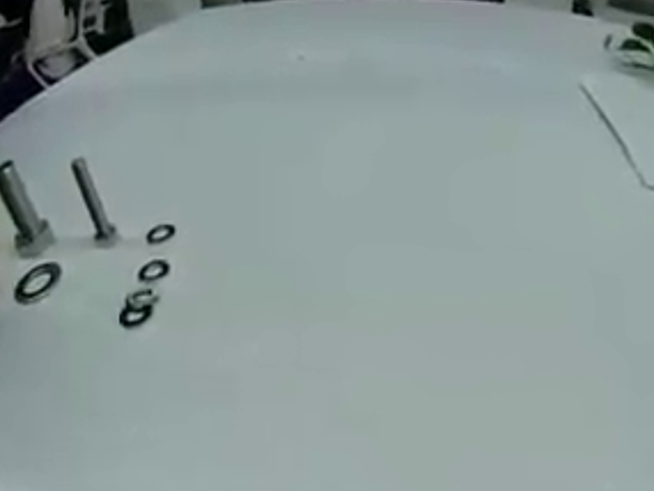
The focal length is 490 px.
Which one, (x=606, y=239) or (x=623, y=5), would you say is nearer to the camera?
(x=606, y=239)

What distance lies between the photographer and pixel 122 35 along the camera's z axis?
10.998ft

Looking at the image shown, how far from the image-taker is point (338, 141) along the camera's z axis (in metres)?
0.369

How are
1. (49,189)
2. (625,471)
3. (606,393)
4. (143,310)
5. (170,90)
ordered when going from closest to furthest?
(625,471), (606,393), (143,310), (49,189), (170,90)

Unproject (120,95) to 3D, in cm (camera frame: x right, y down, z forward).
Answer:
(-26.6, -20.5, 57.3)

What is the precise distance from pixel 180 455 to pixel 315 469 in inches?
2.13

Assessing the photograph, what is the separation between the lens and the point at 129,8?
3.205 meters

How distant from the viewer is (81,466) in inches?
6.51

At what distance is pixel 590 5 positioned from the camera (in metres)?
2.263

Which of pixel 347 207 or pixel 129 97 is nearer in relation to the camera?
pixel 347 207

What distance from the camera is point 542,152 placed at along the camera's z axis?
339mm

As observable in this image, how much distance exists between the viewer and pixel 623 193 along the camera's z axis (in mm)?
291

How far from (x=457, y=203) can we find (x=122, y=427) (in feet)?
0.731

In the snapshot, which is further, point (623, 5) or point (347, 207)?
point (623, 5)

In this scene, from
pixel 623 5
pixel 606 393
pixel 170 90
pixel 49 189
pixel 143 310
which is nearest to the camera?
pixel 606 393

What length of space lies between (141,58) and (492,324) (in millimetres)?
751

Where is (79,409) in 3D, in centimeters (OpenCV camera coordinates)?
(-11.4, 7.0, 18.9)

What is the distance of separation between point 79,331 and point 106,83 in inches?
21.41

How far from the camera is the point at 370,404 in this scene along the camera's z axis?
0.592ft

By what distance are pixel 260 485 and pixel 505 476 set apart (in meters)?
0.089

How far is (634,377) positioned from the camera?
17.5cm

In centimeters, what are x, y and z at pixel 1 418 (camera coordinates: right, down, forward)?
(-16.2, 7.7, 18.7)

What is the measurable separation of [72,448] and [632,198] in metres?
0.361
